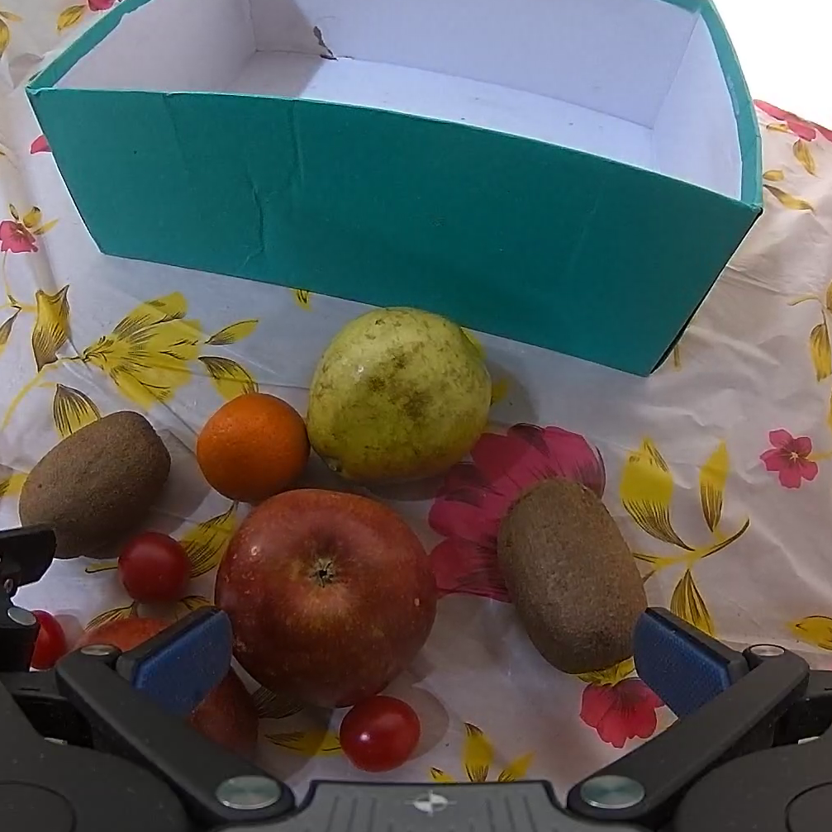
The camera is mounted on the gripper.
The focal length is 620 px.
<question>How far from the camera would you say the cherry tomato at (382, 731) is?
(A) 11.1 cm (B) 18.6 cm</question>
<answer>B</answer>
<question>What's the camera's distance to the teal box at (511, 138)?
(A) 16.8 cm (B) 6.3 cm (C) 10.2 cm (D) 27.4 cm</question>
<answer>A</answer>
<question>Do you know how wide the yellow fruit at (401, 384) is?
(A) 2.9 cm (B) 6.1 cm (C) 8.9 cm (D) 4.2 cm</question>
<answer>B</answer>
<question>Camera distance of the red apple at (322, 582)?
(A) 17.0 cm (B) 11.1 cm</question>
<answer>A</answer>
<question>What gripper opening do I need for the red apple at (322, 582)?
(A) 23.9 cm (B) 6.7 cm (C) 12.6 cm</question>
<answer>B</answer>
